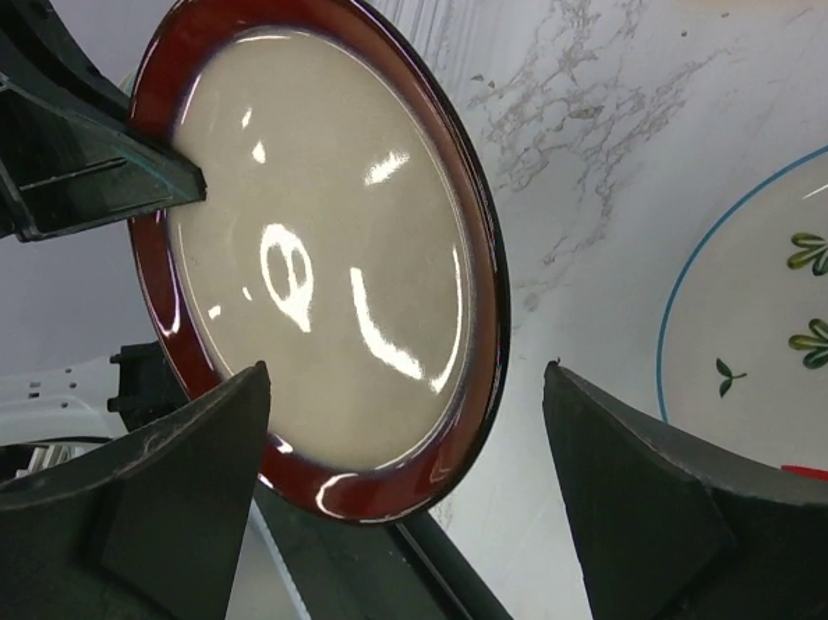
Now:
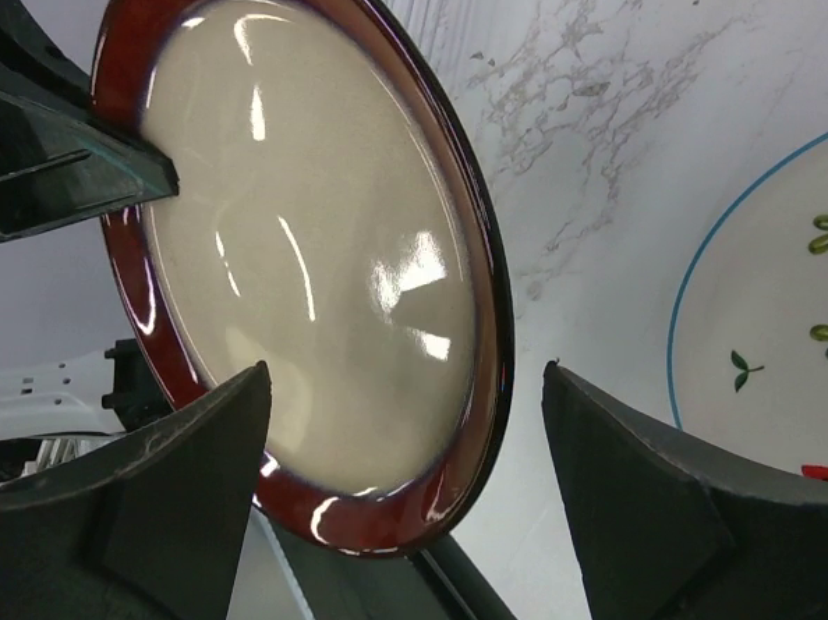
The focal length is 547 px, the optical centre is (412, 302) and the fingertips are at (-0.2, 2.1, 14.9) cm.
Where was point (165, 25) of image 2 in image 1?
[204, 51]
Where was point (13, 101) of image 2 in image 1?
[59, 112]
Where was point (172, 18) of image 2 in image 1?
[211, 46]
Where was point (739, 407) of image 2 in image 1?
[723, 412]
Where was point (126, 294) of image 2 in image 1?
[147, 292]
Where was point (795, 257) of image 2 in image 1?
[774, 271]
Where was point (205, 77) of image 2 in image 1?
[236, 98]
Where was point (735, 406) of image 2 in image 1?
[720, 410]
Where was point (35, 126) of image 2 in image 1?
[78, 135]
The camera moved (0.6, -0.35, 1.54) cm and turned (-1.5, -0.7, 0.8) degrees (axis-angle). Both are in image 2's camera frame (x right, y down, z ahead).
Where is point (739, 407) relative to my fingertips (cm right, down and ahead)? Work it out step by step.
Match in image 1: (723, 412)
Lens distortion: small
With the camera's turn undone = (723, 412) rotated by (1.5, 0.7, -0.8) degrees = (732, 393)
Parallax in y = 393 - 407 = -14 px
Pixels from centre = 393 - 302 = 91 px
Depth = (focal length * move down - pixels from centre * move ahead) / parallax = (547 * (-0.35) - 91 * 1.54) / (-14) = (-191.45 - 140.14) / (-14) = -331.59 / (-14) = 23.7 cm
Right of the camera ~ 14.4 cm
Down from the camera ~ 4.6 cm
Offset = (right, down, depth) - fingertips = (14.4, 4.6, 23.7) - (-0.2, 2.1, 14.9) = (14.6, 2.5, 8.8) cm
Is that point where the fingertips would close? no
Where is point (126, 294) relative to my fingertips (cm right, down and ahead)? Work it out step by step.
Match in image 1: (147, 292)
Lens distortion: small
With the camera's turn undone = (147, 292) rotated by (1.5, 0.7, -0.8) degrees = (155, 281)
Parallax in x = 155 - 126 = 29 px
Pixels from centre = 155 - 412 = -257 px
Depth = (focal length * move right - pixels from centre * move ahead) / parallax = (547 * 0.6 - (-257) * 1.54) / 29 = (328.2 - (-395.78)) / 29 = 723.98 / 29 = 25.0 cm
Right of the camera = (x - centre x) * depth / focal length = (126 - 412) * 25.0 / 547 = -13.1 cm
Down from the camera = (y - centre y) * depth / focal length = (294 - 302) * 25.0 / 547 = -0.4 cm
Offset = (right, down, depth) - fingertips = (-13.1, -0.4, 25.0) - (-0.2, 2.1, 14.9) = (-12.9, -2.5, 10.1) cm
Is that point where the fingertips would close? no
